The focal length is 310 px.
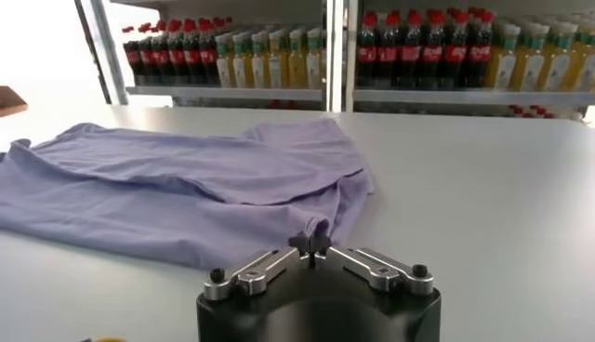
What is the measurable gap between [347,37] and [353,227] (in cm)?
85.8

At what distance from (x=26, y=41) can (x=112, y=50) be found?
2.505 feet

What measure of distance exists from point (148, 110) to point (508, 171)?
28.16 inches

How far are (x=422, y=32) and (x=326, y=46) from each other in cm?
32.9

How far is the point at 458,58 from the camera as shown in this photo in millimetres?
988

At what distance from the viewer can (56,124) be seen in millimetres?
653

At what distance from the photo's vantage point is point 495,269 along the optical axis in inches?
10.26

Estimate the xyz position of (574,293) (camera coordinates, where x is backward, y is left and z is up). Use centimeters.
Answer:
(-23.8, -21.2, -9.2)

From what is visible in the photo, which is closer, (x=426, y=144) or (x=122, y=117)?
(x=426, y=144)

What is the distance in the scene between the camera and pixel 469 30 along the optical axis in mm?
963

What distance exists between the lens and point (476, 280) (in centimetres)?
25.1

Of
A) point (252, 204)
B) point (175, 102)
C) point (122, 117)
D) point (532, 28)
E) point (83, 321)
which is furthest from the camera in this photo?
point (175, 102)

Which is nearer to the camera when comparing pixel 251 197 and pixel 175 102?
pixel 251 197

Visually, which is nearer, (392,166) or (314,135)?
(392,166)

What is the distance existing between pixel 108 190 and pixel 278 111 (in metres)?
0.372

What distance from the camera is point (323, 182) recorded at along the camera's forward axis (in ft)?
1.234

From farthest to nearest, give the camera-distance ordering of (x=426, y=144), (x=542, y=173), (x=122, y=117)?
(x=122, y=117)
(x=426, y=144)
(x=542, y=173)

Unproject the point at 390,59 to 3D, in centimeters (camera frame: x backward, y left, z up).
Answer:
(-104.3, -30.6, 38.9)

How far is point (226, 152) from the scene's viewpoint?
0.476m

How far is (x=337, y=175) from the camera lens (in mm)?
392

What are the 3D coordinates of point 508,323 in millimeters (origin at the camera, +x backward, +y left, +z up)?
(-217, -147, -106)

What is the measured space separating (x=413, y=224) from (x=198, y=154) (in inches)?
12.72

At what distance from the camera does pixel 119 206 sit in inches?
13.68
